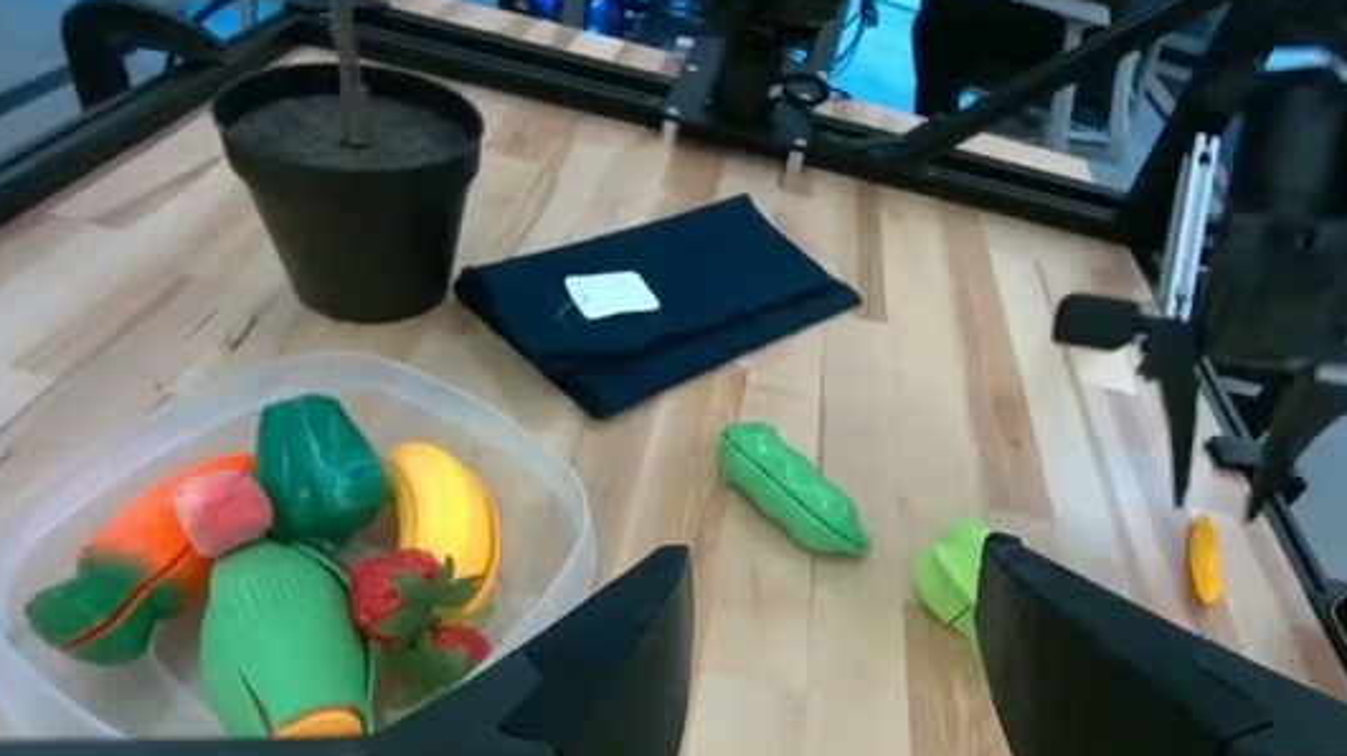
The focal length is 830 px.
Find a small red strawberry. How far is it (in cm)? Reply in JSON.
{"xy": [404, 587], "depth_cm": 26.2}
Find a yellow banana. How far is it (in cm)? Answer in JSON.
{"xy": [445, 503], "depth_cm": 31.7}
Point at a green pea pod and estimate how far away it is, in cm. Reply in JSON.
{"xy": [764, 468], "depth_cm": 39.0}
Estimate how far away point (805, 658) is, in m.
0.347
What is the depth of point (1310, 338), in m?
0.351
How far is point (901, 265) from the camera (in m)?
0.619
